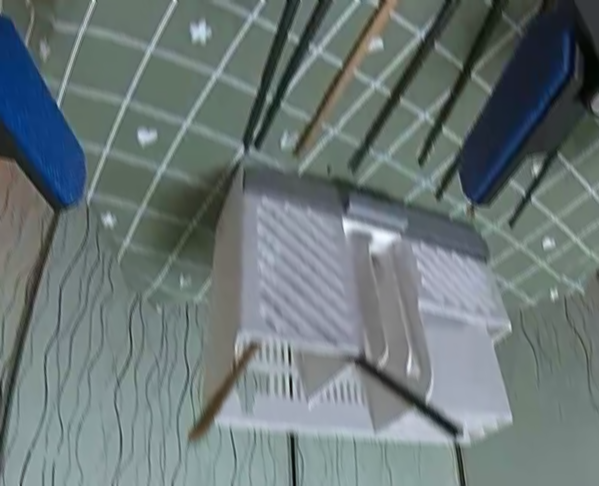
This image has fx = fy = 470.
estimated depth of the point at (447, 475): 0.87 m
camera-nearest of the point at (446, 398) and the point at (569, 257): the point at (446, 398)
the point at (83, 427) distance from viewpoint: 0.54 m
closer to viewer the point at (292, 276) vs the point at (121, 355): the point at (292, 276)
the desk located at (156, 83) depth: 0.31 m
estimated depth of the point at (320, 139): 0.35 m
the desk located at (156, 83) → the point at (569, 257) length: 0.45 m
